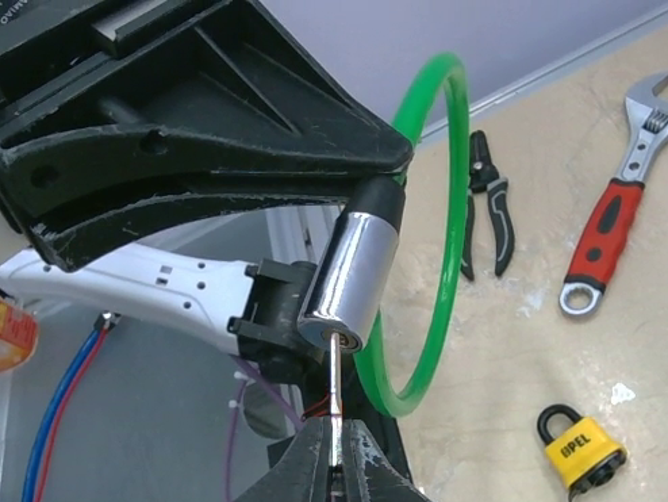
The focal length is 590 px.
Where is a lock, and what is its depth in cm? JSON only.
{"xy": [584, 452], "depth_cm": 41.6}
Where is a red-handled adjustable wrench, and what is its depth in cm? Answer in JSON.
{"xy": [659, 118], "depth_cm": 51.9}
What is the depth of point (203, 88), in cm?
19.1
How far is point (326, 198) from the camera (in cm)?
20.0
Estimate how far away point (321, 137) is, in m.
0.19
